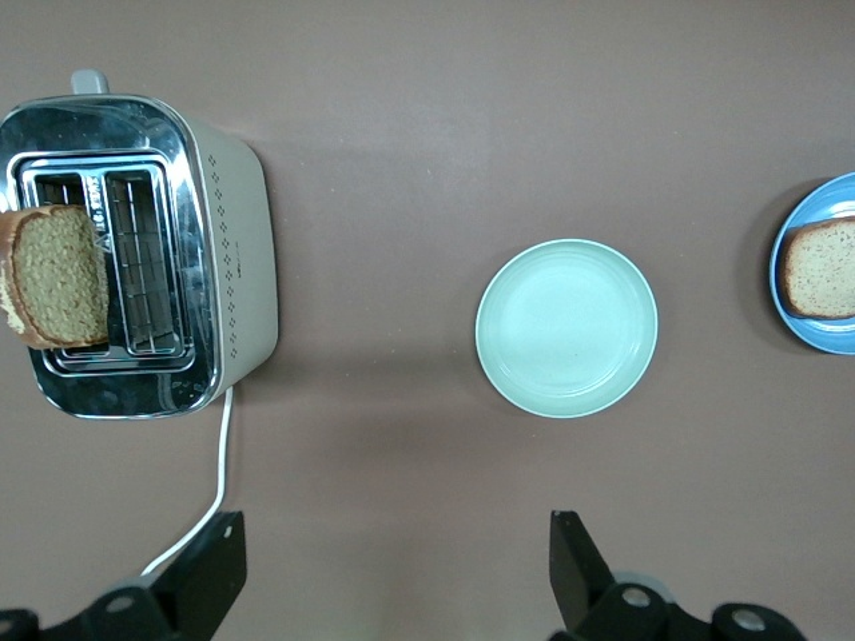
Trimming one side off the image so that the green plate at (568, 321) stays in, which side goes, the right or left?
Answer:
left
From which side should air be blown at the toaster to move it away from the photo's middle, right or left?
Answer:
right
